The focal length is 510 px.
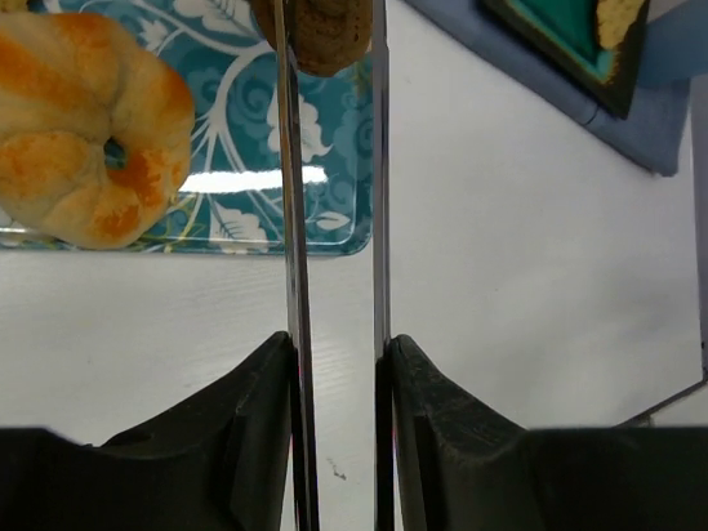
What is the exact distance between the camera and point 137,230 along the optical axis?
0.258 m

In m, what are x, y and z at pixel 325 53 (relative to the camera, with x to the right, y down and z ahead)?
(-0.009, -0.071, 0.170)

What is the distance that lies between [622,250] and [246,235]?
41.2 cm

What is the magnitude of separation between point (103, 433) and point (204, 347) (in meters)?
0.071

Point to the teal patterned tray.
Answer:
(308,190)

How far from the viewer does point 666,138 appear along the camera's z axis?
0.537m

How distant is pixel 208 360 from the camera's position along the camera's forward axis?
307 millimetres

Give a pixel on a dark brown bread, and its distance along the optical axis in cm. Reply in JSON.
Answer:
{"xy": [328, 21], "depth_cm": 16.5}

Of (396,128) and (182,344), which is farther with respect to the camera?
(396,128)

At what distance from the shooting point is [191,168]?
297 millimetres

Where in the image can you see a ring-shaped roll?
(70,124)

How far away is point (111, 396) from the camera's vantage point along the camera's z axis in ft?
0.915

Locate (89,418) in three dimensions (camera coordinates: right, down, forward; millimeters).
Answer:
(-144, 83, 273)

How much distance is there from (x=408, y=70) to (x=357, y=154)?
84 millimetres

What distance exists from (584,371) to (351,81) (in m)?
0.361

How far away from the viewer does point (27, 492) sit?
0.032 meters

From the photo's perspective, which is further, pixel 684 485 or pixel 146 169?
pixel 146 169

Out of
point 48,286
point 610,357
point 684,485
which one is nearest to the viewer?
point 684,485

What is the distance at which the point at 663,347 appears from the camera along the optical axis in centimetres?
57.5

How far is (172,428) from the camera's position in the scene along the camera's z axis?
7.7 cm
